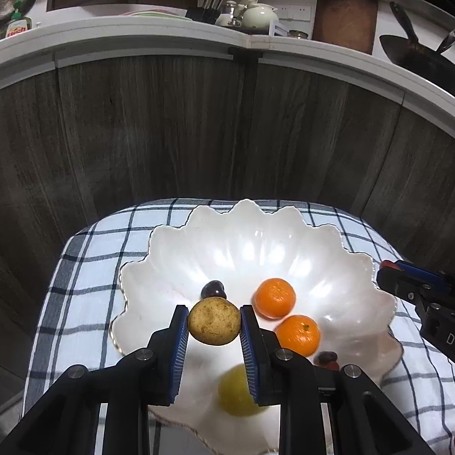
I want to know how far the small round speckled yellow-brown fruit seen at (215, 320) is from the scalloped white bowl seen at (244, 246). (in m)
0.193m.
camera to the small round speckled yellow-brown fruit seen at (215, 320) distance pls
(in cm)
10.8cm.
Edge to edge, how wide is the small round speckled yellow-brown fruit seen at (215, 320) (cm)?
2.6cm.
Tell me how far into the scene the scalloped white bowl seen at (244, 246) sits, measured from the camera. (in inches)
11.5in.
